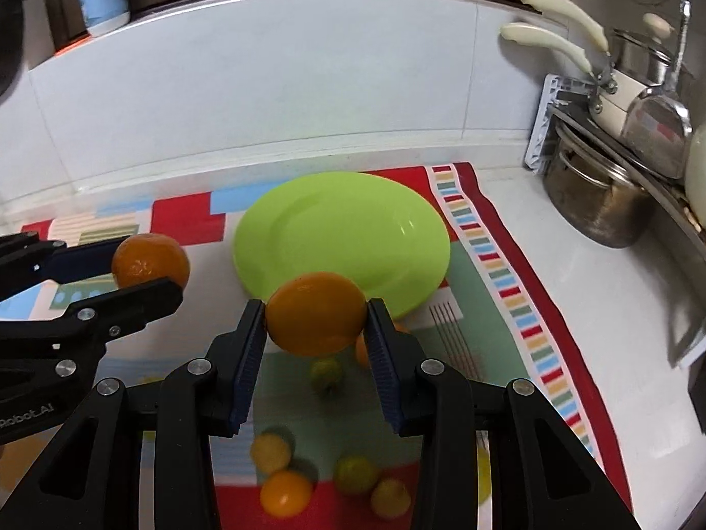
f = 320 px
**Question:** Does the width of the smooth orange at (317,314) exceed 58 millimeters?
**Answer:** no

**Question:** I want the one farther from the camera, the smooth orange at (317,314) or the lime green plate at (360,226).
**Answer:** the lime green plate

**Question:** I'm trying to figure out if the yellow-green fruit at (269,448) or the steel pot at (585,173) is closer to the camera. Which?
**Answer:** the yellow-green fruit

